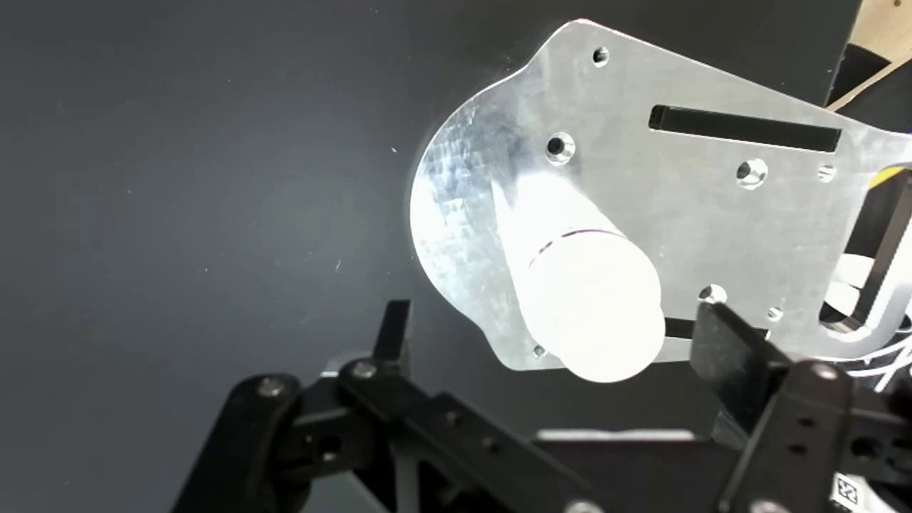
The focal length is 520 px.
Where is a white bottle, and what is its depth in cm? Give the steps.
Position in the image: (584, 275)
Edge pixels: (516, 293), (646, 256)
Apparent span = sqrt((646 - 516)^2 + (293 - 256)^2) = 135 px
Actual span ≈ 5.4 cm
Distance from the camera = focal length * actual span / apparent span = 520 * 5.4 / 135 = 20.8 cm
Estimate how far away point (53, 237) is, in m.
0.29
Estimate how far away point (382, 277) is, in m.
0.31
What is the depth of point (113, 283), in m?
0.31
